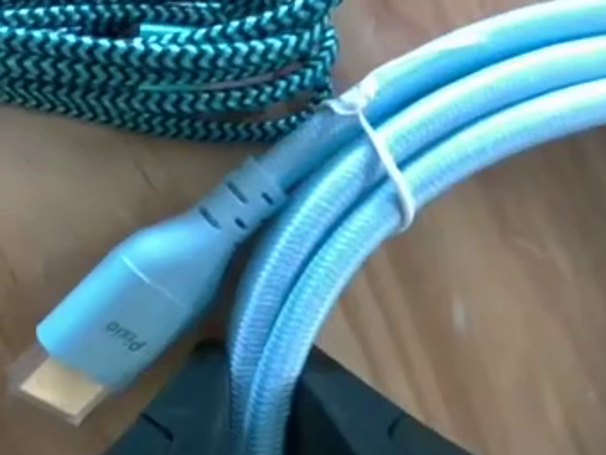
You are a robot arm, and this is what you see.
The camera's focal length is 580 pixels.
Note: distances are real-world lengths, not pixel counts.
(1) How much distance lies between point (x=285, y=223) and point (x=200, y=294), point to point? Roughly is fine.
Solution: approx. 2 cm
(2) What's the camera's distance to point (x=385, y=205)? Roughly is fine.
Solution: approx. 9 cm
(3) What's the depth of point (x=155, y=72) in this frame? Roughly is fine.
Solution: approx. 9 cm
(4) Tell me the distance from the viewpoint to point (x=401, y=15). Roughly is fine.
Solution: approx. 11 cm
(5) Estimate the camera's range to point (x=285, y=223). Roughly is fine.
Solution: approx. 9 cm
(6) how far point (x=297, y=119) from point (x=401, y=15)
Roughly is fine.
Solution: approx. 3 cm
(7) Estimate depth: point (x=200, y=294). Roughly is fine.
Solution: approx. 9 cm
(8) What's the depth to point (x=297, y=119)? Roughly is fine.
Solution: approx. 10 cm
